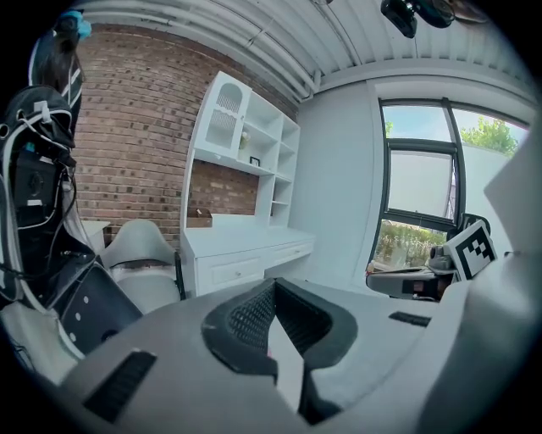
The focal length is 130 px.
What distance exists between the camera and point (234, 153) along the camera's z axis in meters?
0.834

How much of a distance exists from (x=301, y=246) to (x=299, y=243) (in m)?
0.055

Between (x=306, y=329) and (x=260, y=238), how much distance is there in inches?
31.09

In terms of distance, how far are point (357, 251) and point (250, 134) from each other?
1525mm

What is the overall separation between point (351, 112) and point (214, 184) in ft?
5.778

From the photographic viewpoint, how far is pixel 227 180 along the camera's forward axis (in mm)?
1163

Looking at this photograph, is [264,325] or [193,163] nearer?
[264,325]

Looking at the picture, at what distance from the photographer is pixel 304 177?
4.949ft

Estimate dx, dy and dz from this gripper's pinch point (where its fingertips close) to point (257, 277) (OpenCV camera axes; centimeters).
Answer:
(-9.1, 31.2, 60.7)

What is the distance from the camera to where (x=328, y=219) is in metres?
1.329

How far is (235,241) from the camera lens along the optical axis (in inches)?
27.91

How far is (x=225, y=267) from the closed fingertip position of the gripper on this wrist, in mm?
538

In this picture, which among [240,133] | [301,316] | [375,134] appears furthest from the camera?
[375,134]

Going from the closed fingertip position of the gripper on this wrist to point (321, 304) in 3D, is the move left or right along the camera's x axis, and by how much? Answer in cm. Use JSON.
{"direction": "right", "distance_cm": 2.1}

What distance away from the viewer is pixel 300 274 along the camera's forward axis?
1232 millimetres

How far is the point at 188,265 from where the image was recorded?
585mm

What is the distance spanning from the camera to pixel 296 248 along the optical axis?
3.146ft

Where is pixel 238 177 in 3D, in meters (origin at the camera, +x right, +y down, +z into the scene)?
(-0.336, -0.390, 1.235)

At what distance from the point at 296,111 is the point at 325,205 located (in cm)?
153.2

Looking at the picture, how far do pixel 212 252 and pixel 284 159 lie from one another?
1285 mm

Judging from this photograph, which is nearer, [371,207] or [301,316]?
[301,316]

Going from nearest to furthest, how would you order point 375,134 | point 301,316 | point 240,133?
point 301,316, point 240,133, point 375,134

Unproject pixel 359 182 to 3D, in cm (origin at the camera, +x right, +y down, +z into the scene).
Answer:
(89.4, -34.4, 113.8)

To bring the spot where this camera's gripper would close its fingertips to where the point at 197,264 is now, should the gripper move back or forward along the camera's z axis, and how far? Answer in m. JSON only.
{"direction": "forward", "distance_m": 0.356}

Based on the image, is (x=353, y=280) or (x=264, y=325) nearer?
(x=264, y=325)

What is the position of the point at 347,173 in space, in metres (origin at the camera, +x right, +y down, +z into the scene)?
(0.803, -0.456, 1.206)

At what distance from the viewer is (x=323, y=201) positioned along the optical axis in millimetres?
1365
